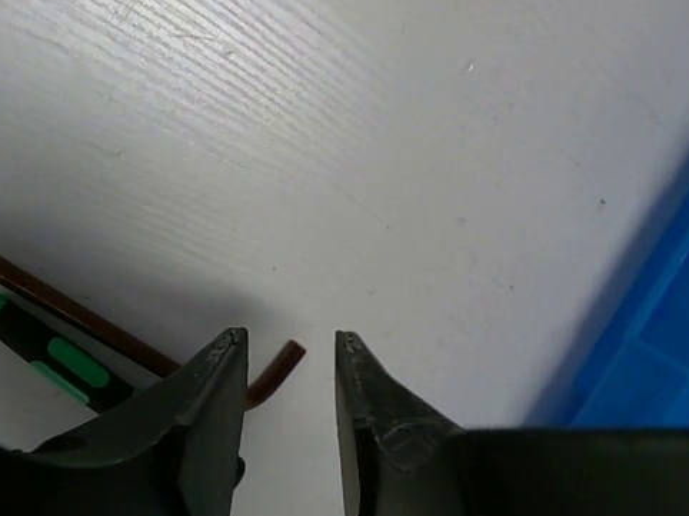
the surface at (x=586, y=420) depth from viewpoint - 23.3 cm
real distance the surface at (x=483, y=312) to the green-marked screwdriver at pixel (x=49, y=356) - 16.0 cm
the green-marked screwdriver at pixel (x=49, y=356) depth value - 15.5 cm
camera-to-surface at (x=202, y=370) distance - 10.8 cm
